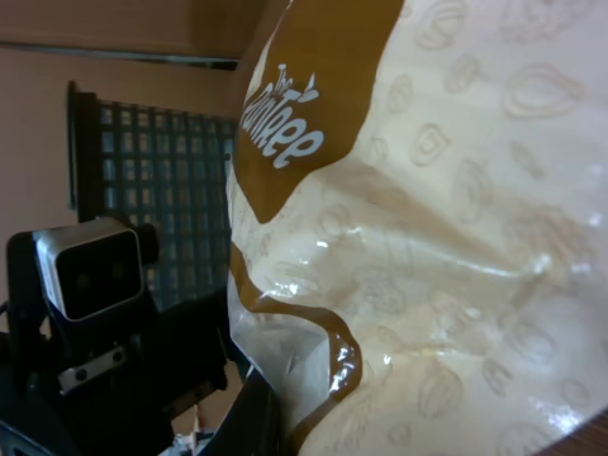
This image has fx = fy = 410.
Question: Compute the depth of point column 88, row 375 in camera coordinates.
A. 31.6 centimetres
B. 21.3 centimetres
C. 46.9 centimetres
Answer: B

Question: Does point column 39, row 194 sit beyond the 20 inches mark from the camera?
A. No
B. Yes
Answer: B

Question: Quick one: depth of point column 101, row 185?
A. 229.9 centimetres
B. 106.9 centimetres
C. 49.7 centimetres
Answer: C

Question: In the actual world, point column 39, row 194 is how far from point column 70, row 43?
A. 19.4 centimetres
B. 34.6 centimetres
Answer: B

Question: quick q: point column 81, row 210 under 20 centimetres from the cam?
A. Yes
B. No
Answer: B

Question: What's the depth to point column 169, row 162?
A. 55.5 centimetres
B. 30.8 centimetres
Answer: A

